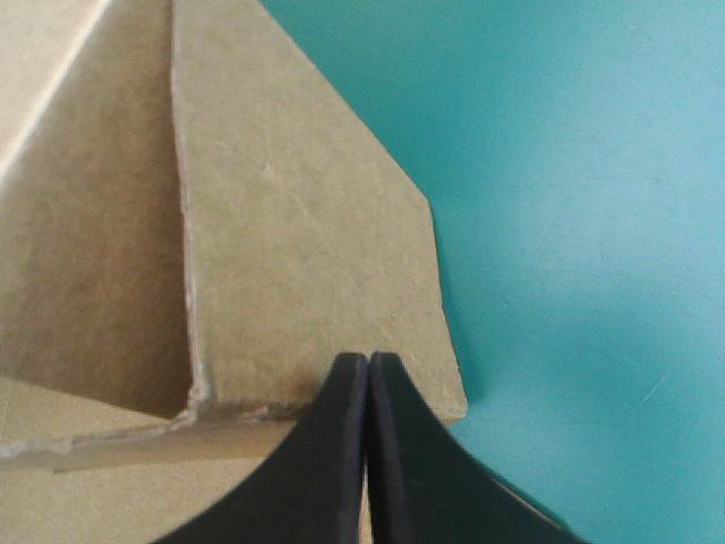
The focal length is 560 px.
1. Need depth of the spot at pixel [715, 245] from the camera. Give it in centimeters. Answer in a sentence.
The depth is 22.7 cm.
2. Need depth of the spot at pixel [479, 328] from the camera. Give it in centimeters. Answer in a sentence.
The depth is 26.1 cm.
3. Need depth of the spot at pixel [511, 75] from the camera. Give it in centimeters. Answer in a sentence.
The depth is 26.5 cm.
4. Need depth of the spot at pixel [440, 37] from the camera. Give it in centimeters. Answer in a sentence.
The depth is 28.0 cm.
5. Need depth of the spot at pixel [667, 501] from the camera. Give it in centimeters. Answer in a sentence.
The depth is 22.6 cm.
